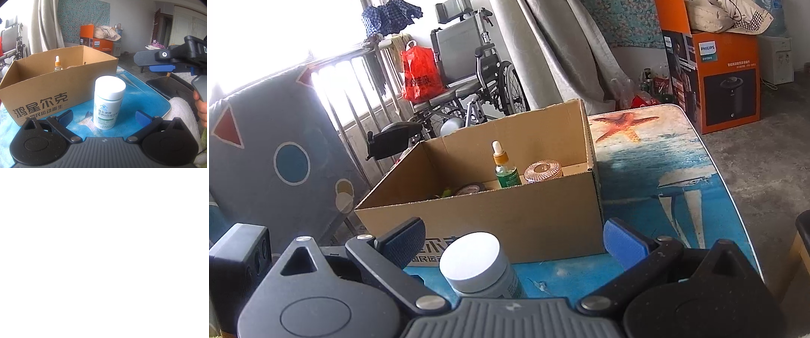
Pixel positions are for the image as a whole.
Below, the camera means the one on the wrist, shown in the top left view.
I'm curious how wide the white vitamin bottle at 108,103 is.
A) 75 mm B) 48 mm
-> B
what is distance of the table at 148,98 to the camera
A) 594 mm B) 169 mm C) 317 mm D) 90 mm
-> C
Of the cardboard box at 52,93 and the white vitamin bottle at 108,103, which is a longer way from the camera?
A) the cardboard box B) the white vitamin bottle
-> A
